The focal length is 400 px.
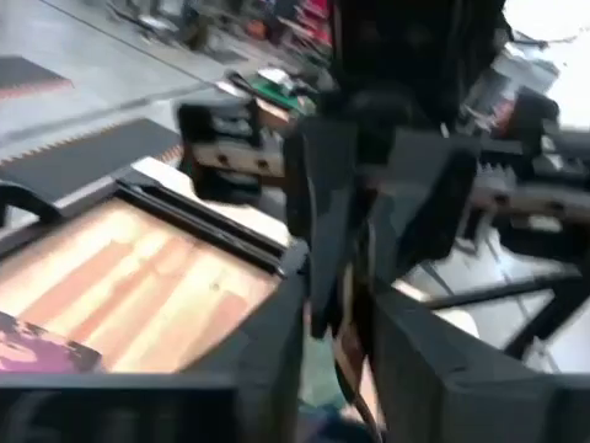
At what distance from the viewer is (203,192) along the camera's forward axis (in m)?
0.209

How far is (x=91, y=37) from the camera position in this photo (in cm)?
447.1

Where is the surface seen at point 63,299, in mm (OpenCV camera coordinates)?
(-272, 92, 467)

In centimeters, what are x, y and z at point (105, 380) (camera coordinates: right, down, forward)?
(-1.7, 1.4, 3.5)

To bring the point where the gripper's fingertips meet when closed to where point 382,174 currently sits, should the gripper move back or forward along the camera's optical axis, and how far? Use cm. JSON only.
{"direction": "forward", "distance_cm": 4.1}

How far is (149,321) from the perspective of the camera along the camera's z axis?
0.492m

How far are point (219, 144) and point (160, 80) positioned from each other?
4524 mm

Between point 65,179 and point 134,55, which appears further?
point 134,55

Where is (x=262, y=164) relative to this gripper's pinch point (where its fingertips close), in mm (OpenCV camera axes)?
(-27, -47, 82)

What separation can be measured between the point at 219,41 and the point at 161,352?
559.9cm

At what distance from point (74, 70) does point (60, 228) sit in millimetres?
3588

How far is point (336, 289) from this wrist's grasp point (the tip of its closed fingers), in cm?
1.0

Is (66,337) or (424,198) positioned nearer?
(424,198)

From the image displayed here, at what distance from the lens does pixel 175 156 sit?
2948mm

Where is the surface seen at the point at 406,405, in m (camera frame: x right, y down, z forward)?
(0.021, 0.034, 0.073)

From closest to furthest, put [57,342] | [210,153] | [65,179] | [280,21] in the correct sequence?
[210,153] → [57,342] → [65,179] → [280,21]

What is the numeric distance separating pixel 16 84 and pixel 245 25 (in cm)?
316.7

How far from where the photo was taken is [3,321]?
0.407 meters

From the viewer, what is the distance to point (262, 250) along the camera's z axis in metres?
0.710

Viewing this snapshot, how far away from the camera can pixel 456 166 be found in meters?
0.145

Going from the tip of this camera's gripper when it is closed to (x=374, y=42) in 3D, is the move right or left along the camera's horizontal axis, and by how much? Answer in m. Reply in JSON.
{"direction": "right", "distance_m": 0.020}

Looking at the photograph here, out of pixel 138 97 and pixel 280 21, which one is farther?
pixel 280 21

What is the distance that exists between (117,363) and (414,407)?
1.430 ft

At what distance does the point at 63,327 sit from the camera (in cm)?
43.6

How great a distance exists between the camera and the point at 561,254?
0.173 meters

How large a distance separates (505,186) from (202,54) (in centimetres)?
584.6

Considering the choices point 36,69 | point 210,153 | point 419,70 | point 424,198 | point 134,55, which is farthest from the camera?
point 134,55
